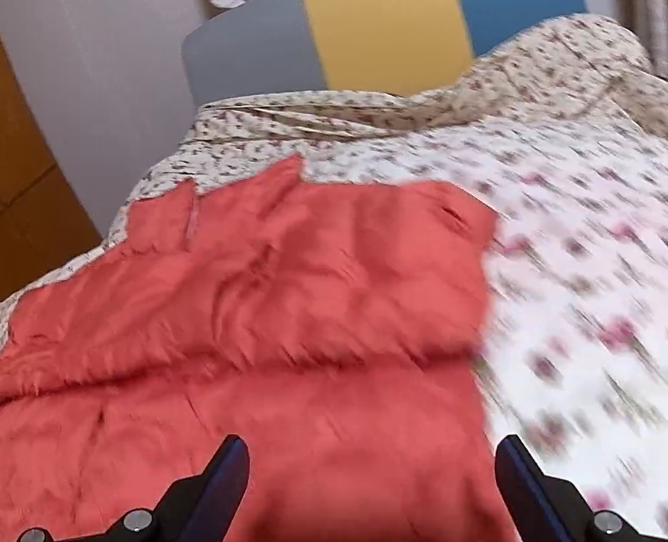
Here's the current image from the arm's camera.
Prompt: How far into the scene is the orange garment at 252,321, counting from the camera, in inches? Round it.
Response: 10in

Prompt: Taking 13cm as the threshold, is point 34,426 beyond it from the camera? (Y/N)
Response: Y

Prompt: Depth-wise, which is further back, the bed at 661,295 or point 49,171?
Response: point 49,171

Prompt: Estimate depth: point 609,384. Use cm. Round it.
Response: 18cm

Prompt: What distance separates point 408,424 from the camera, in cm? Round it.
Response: 17cm

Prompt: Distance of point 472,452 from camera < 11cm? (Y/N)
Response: N

